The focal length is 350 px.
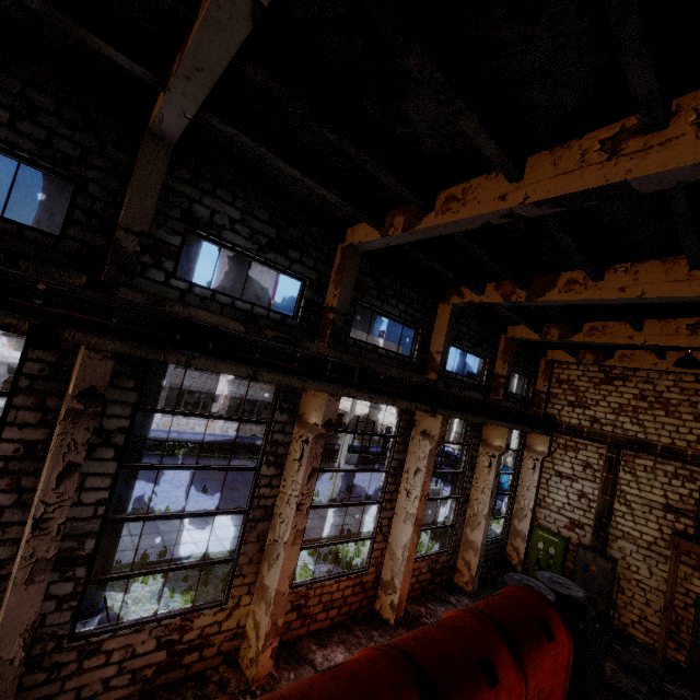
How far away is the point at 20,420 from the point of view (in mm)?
5414

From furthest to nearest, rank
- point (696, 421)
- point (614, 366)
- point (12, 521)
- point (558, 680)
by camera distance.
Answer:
point (614, 366), point (696, 421), point (558, 680), point (12, 521)

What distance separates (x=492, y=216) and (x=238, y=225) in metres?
4.95

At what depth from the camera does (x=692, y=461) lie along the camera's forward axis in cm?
1294

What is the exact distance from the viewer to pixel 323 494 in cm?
2200

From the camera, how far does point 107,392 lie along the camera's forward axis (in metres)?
6.10

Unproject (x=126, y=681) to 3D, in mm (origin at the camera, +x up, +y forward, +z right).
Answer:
(-6306, 6648, -4249)

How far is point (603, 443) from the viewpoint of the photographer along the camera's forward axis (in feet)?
49.4

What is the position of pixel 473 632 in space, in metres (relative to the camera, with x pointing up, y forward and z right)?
(-6.15, 7.62, 2.68)

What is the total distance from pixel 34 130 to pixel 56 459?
16.1ft

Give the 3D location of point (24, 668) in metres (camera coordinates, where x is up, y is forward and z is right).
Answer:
(-5.17, 5.68, -5.28)

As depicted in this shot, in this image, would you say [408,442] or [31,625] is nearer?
[31,625]

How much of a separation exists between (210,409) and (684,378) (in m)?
36.0

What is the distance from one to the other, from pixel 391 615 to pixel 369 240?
1078cm

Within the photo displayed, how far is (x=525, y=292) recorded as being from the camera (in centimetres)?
970

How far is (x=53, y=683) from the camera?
5.93m

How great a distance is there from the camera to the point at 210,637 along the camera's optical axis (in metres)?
7.64

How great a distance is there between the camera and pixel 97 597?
280 inches

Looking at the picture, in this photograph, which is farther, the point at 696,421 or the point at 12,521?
the point at 696,421

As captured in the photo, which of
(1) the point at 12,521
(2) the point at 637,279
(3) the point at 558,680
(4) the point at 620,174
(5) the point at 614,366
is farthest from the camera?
(5) the point at 614,366

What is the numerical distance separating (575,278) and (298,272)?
6.94 meters

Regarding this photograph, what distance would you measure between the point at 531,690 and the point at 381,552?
15.1 ft

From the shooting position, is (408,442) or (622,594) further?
(622,594)
